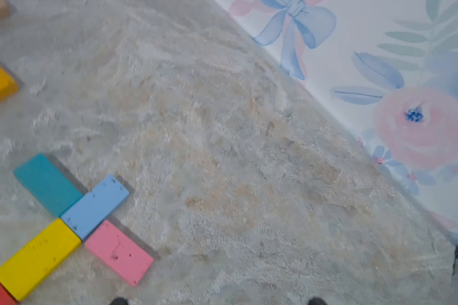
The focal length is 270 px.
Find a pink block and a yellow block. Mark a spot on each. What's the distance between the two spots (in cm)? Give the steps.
Pink block: at (108, 243), depth ≈ 26.0 cm
Yellow block: at (23, 272), depth ≈ 22.8 cm
Difference across the image ≈ 5.8 cm
Depth difference = 26.0 − 22.8 = 3.2 cm
Straight-line distance = √(difference across the image² + depth difference²) = √(5.8² + 3.2²) = 6.6 cm
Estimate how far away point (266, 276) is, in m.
0.32
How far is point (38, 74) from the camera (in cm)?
31.8
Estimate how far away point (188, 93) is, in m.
0.39
